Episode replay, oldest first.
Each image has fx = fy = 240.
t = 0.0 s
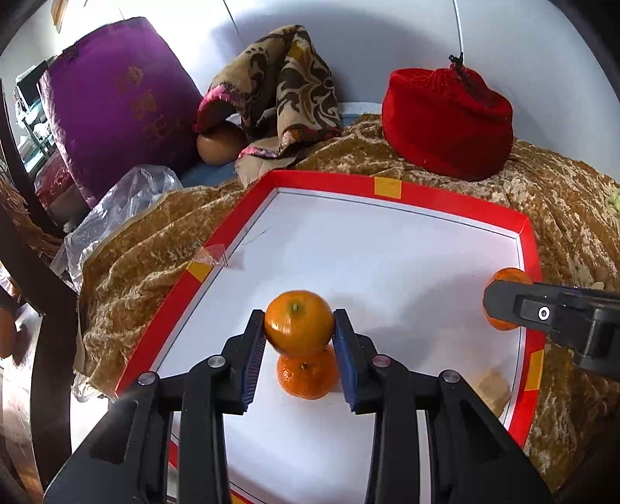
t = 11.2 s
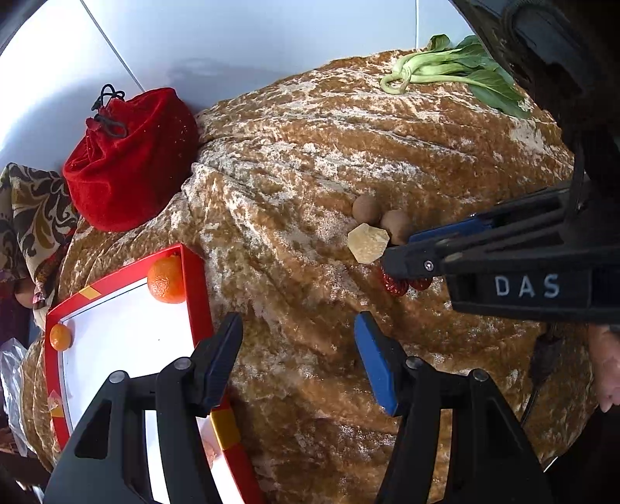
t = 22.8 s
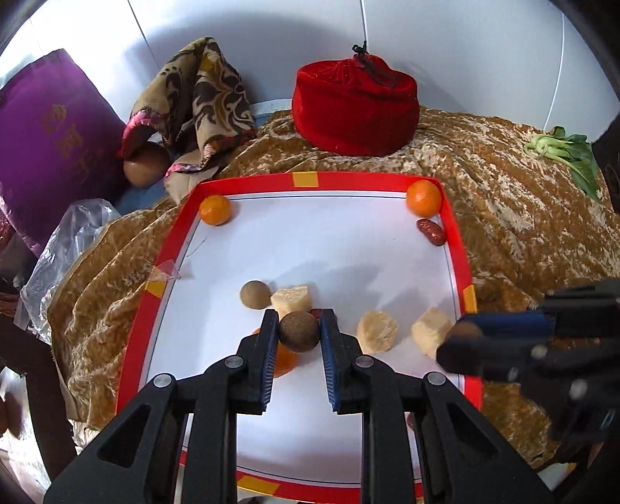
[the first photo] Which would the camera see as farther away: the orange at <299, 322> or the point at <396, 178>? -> point at <396, 178>
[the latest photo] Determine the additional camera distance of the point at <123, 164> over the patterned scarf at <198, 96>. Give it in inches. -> 2.6
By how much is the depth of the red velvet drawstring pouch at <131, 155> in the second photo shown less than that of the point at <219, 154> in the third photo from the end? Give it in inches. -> 7.1
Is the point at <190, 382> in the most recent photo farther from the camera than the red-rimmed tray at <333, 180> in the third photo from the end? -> no
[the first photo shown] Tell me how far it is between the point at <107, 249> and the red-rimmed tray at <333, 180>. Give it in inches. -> 10.6
